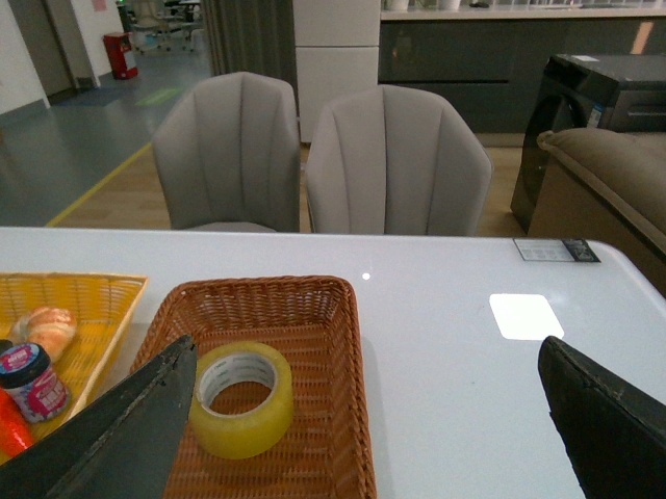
Question: Depth check: which is nearer the camera, point (523, 308) or point (270, 374)?
[A] point (270, 374)
[B] point (523, 308)
Answer: A

Question: For this image, determine the depth of point (376, 99).
[A] 71.3 centimeters
[B] 49.8 centimeters
[C] 145.7 centimeters
[D] 101.9 centimeters
Answer: D

Question: Point (340, 164) and point (471, 287): which one is nearer to the camera?
[A] point (340, 164)
[B] point (471, 287)
Answer: B

